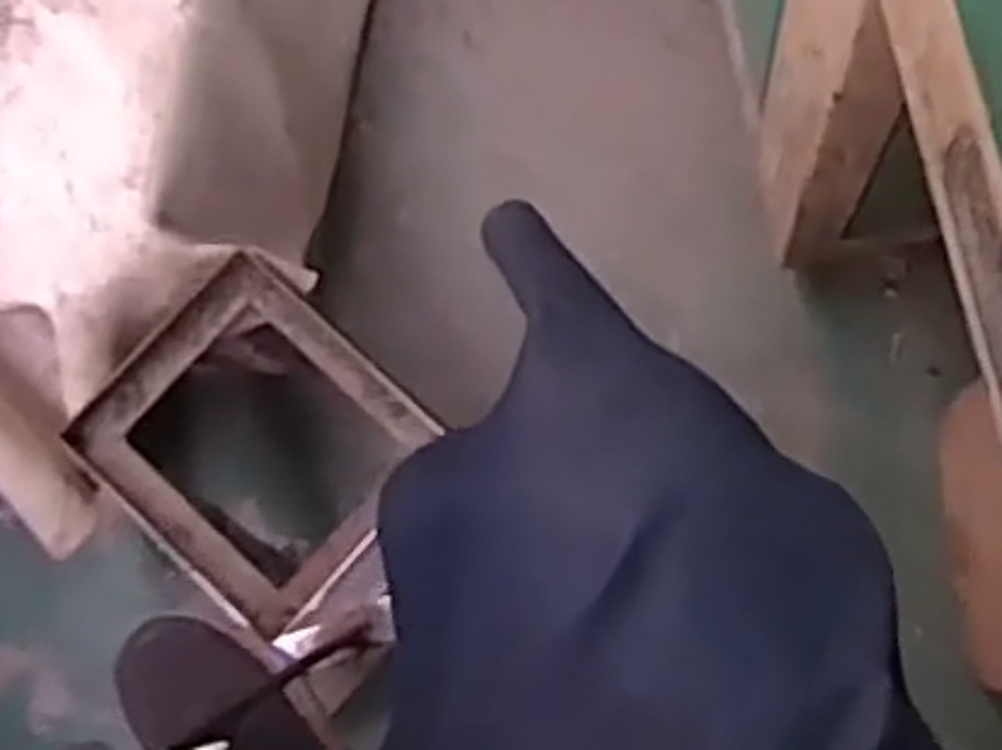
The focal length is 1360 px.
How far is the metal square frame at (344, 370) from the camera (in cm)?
96.2
